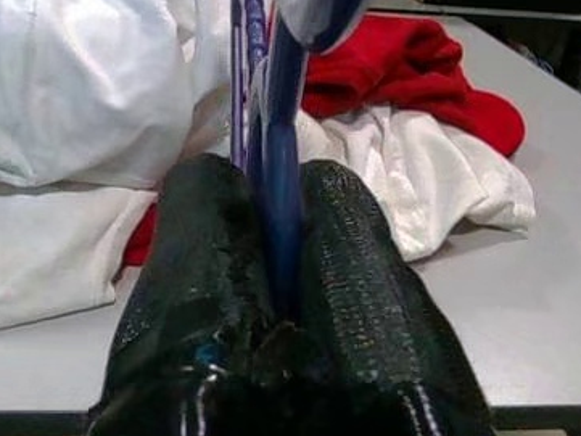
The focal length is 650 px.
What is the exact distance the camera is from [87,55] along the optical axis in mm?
313

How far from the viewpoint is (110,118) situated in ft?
1.048

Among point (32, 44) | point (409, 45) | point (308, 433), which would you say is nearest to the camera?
point (308, 433)

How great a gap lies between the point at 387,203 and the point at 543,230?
5.76 inches

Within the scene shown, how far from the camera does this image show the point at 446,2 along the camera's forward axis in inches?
38.91

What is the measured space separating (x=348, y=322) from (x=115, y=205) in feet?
0.993

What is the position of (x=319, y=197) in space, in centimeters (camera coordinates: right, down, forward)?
(0.3, -0.3, 8.0)

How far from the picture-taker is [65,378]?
0.960ft

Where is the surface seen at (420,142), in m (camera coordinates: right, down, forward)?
(0.077, -0.046, 0.405)

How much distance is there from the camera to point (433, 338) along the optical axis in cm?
6.4

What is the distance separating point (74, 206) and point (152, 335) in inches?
11.59

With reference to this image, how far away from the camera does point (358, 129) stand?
1.282ft

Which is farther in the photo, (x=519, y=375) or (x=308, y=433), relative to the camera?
(x=519, y=375)

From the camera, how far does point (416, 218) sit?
0.389m

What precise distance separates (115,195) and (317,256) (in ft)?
0.973

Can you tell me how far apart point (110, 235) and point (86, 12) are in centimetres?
11.7

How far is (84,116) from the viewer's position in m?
0.317

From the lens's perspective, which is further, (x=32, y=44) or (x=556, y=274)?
(x=556, y=274)

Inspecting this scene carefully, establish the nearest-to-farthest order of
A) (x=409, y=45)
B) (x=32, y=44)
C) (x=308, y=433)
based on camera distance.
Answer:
1. (x=308, y=433)
2. (x=32, y=44)
3. (x=409, y=45)

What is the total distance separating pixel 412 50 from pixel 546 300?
0.165m

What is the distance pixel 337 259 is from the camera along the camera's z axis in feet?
0.232

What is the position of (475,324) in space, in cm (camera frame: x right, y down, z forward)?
(9.7, 5.6, 37.3)

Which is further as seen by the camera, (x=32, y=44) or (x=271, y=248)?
(x=32, y=44)
